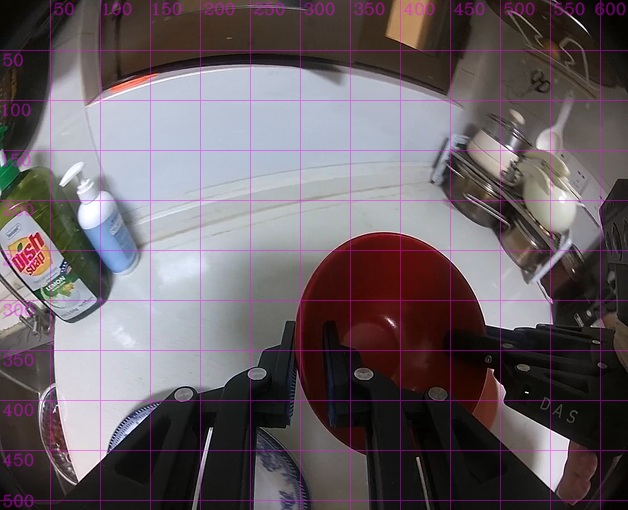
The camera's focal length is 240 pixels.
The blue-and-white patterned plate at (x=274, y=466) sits seven inches from the camera.
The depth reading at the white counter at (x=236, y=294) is twelve inches.
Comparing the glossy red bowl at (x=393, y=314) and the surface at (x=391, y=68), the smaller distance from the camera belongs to the glossy red bowl at (x=393, y=314).
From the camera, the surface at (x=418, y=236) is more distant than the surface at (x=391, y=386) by fourteen inches.
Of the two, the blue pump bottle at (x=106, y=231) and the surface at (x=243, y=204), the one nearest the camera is the blue pump bottle at (x=106, y=231).
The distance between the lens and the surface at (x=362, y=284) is six inches.
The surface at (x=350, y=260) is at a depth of five inches.
